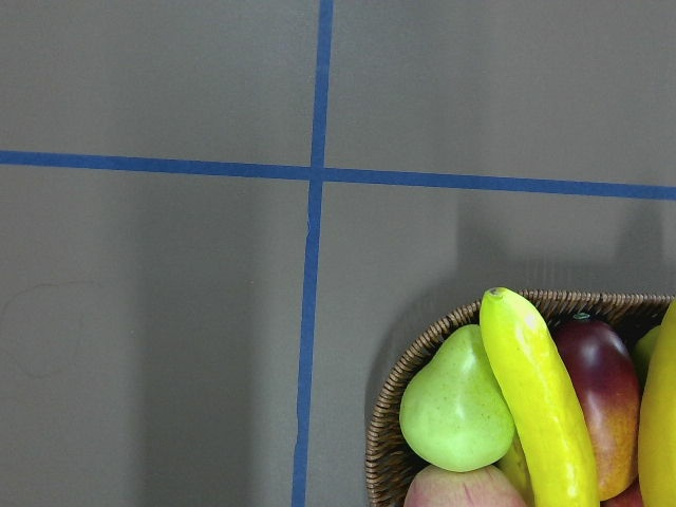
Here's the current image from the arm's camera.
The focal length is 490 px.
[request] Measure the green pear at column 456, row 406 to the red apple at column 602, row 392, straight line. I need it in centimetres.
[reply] Roughly 9.5 cm in a straight line.
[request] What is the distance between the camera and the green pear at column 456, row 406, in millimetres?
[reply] 299 mm or so.
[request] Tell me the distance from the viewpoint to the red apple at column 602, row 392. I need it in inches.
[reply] That's 12.1 in.
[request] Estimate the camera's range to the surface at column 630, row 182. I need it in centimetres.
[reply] Estimated at 36.8 cm.
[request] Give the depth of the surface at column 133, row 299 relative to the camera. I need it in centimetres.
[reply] Its depth is about 36.5 cm.
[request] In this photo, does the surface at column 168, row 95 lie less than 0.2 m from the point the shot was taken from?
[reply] no
